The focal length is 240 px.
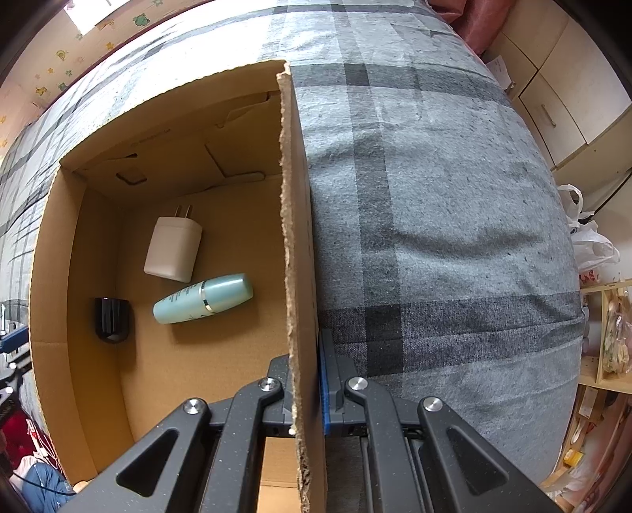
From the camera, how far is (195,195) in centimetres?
20.3

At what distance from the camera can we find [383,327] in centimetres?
17.0

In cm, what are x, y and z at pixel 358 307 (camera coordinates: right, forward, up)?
(3.4, 17.5, -2.5)

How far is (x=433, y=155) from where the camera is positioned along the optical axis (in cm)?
18.9

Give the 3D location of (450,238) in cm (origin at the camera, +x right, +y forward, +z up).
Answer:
(11.3, 17.5, 2.8)

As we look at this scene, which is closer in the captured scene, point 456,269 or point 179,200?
point 456,269

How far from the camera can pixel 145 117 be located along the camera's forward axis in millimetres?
107

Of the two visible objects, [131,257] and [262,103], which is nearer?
[262,103]

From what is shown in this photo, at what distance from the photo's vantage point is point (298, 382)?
0.215 ft

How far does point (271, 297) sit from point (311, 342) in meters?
0.101

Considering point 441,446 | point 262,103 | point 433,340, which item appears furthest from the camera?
point 433,340

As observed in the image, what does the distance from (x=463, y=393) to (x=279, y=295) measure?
0.557 feet

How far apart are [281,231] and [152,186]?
0.136 metres

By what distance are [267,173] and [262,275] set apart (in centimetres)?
8.8

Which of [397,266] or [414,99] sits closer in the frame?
[397,266]

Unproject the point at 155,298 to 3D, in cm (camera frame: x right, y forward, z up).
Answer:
(-14.3, 19.0, -2.3)

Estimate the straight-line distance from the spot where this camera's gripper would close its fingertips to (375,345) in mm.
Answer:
62

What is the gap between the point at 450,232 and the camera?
175 mm

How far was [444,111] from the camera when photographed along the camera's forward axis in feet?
0.645

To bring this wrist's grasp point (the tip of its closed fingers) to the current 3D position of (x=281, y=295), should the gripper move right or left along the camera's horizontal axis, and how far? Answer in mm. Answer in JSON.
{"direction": "left", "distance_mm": 24}

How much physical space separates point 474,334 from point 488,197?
12.6cm

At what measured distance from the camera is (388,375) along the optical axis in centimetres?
16.4

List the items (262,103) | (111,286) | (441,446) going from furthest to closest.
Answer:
(111,286) > (262,103) > (441,446)

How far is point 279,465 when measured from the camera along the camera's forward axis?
159 mm

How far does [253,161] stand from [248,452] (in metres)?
0.190

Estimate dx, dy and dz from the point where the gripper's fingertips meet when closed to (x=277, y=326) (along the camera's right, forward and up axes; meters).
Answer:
(-0.027, 0.049, -0.003)

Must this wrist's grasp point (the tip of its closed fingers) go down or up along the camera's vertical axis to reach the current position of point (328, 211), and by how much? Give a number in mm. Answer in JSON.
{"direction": "up", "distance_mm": 86}
